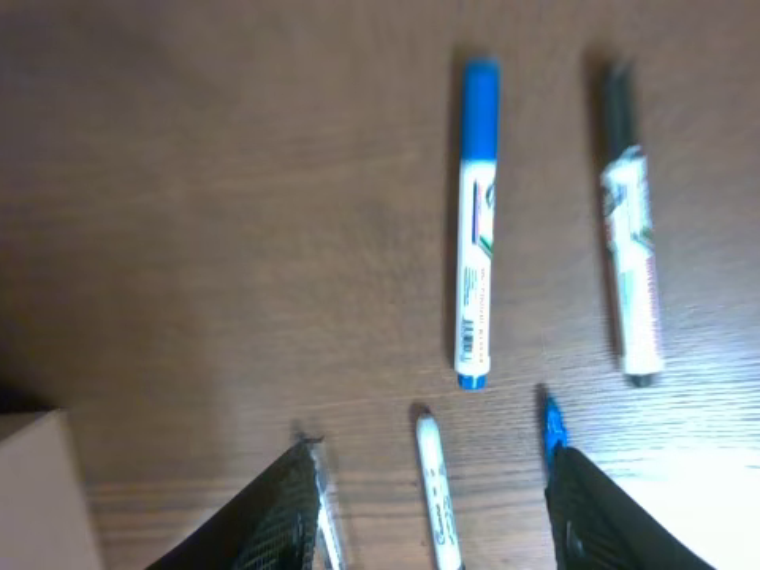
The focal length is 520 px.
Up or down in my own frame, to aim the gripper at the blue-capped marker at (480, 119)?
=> up
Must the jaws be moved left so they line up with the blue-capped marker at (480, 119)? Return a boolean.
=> false
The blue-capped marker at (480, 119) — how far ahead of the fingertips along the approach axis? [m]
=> about 0.149m
